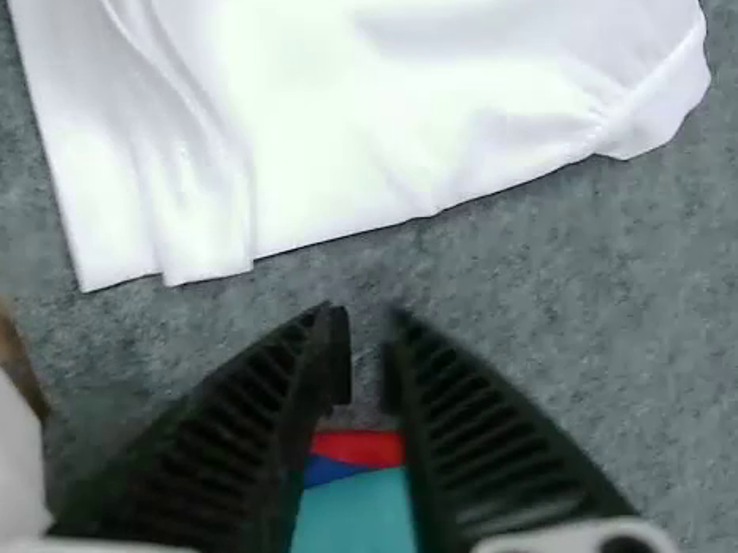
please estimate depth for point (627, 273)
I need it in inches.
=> 11.4 inches.
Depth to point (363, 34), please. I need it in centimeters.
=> 21.2 centimeters.
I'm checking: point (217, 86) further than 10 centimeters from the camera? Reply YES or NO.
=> YES.
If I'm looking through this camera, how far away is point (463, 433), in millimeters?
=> 99 millimeters.
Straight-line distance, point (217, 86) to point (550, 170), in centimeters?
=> 12.3 centimeters.
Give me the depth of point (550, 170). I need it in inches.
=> 10.1 inches.
